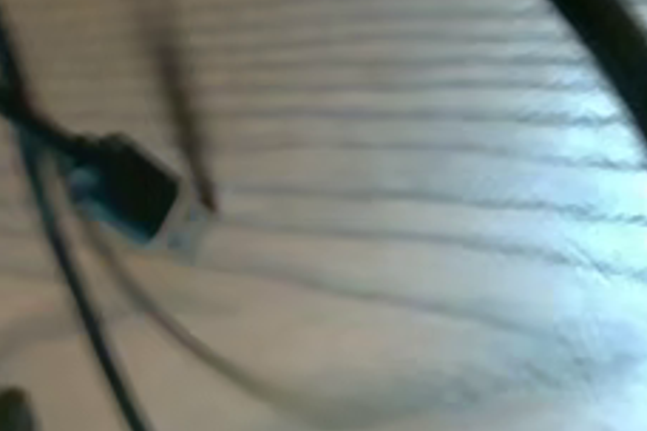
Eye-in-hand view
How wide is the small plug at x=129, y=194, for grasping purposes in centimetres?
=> 1.5
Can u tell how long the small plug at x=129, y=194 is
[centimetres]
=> 3.0
